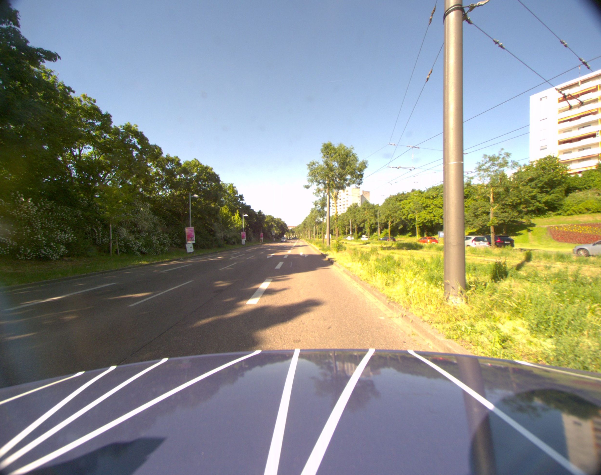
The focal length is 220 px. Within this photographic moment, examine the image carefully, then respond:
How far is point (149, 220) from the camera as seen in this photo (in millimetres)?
21069

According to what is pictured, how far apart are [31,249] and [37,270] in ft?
4.10

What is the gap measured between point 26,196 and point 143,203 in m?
9.90

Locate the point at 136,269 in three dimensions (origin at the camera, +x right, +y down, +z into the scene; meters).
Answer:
(-10.17, 2.00, 13.49)

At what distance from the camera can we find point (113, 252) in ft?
52.5

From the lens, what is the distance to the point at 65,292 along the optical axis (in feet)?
25.3

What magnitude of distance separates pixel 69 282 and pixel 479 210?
43.4 m

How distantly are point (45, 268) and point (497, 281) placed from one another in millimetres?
20158

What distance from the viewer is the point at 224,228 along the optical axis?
38.0 meters

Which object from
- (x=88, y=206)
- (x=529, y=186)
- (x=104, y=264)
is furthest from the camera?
(x=529, y=186)

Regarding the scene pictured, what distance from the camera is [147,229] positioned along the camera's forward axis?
20.3 metres

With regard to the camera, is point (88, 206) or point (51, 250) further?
point (88, 206)

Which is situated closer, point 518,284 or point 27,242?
point 518,284

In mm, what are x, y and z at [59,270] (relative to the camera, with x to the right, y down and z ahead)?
(-12890, 1785, 11580)

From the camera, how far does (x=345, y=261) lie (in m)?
12.0

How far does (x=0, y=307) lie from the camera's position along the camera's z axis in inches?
239

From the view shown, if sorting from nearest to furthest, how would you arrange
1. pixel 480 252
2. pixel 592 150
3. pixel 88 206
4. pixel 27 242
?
1. pixel 27 242
2. pixel 480 252
3. pixel 88 206
4. pixel 592 150

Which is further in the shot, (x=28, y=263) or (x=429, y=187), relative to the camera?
(x=429, y=187)

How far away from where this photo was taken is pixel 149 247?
19362 mm

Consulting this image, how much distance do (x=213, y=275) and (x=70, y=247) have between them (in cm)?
1092

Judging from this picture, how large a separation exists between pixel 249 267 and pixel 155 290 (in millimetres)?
5704

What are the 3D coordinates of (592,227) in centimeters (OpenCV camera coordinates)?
(3695, -121, 2848)

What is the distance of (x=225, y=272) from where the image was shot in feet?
36.4
